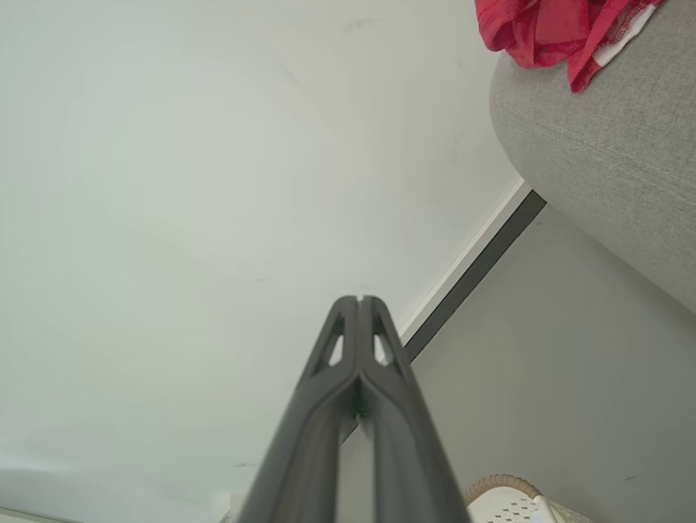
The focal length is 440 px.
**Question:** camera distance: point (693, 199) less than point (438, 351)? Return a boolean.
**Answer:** True

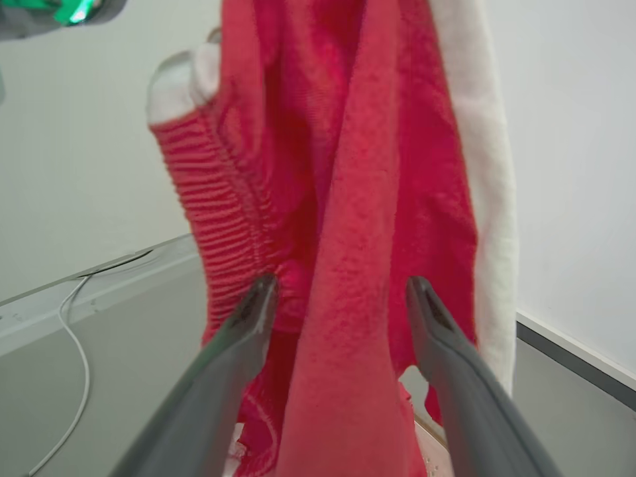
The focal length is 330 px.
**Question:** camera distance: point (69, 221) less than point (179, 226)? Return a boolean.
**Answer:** True

